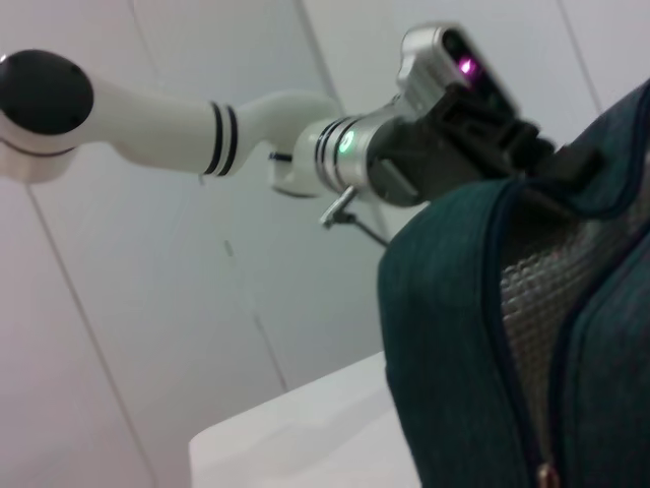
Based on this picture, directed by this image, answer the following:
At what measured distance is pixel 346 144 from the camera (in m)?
0.39

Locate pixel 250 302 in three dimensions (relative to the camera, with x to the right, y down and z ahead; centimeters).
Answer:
(-19.4, 13.3, 146.6)

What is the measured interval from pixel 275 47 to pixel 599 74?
0.92m

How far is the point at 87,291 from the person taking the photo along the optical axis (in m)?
1.42

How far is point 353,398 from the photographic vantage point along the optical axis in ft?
2.04

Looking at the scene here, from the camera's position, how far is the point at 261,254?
1467 mm

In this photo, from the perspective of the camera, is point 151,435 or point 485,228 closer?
point 485,228

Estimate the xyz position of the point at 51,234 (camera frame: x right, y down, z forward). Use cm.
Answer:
(-63.5, -2.8, 140.5)

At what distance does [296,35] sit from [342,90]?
18.8 centimetres

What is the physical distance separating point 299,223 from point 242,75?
1.216 feet

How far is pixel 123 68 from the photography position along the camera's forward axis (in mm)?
1422

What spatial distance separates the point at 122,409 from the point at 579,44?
1.21 meters

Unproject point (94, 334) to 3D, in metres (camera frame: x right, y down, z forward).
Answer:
(-0.541, 0.202, 1.416)

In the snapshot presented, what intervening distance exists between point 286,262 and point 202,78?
0.47m

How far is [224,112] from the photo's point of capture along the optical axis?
481mm

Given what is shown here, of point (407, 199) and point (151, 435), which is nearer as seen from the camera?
point (407, 199)

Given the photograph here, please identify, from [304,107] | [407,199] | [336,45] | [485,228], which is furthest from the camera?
[336,45]

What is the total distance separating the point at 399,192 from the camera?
370 millimetres

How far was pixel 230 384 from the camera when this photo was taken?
4.791ft

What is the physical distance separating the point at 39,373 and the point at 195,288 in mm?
390

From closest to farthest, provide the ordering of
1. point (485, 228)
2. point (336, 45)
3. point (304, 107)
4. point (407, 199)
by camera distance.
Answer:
point (485, 228)
point (407, 199)
point (304, 107)
point (336, 45)

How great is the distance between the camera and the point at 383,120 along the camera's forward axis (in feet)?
1.19

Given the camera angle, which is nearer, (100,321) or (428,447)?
(428,447)
